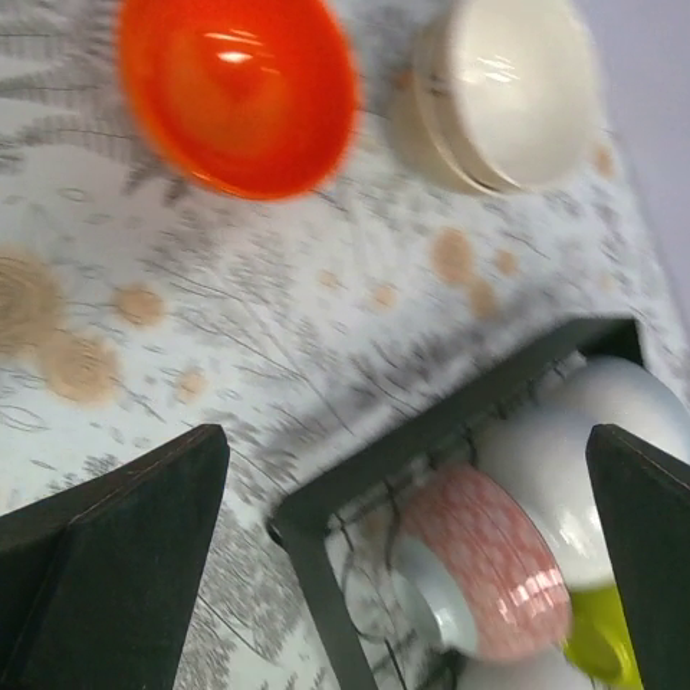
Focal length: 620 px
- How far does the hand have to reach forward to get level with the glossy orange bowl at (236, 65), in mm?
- 206 millimeters.
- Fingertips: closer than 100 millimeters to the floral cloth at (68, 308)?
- No.
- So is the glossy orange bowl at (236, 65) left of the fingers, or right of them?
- Left.
